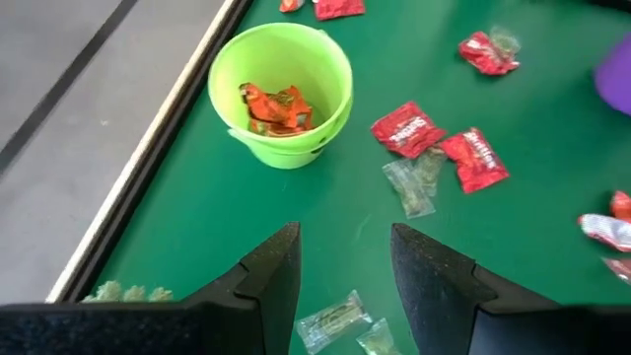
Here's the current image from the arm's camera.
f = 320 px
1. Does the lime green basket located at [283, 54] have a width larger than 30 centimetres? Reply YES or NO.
NO
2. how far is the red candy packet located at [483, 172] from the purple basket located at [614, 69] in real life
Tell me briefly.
Best guess: 23.5 centimetres.
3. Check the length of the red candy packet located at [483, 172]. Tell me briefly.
My estimate is 7.9 centimetres.
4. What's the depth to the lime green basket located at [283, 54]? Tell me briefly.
That's 38.5 centimetres.
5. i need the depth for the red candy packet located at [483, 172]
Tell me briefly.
41.8 centimetres, roughly.
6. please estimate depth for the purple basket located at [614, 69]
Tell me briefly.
Maybe 43.3 centimetres.
